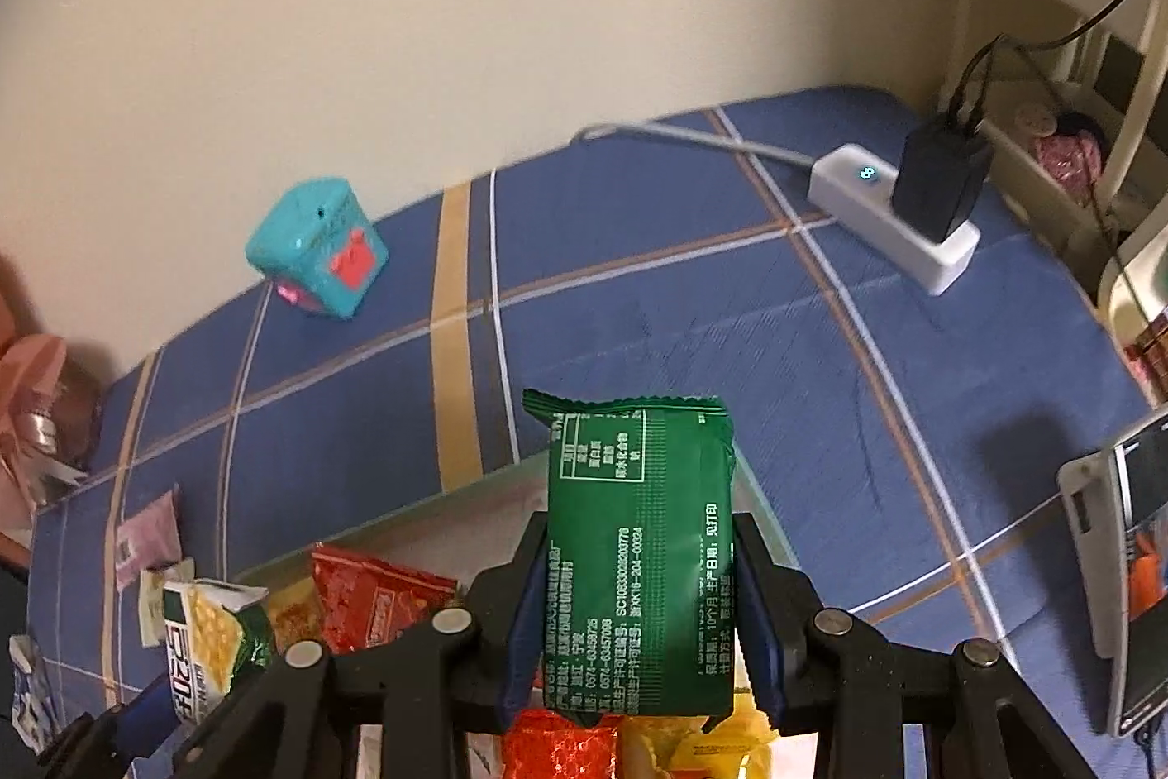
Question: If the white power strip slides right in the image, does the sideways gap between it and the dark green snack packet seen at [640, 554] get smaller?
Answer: no

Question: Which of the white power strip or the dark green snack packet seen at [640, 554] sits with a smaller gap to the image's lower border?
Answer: the dark green snack packet

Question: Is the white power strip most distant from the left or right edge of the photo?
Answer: left

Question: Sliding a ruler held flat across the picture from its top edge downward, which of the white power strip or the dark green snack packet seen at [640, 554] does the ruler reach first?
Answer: the white power strip

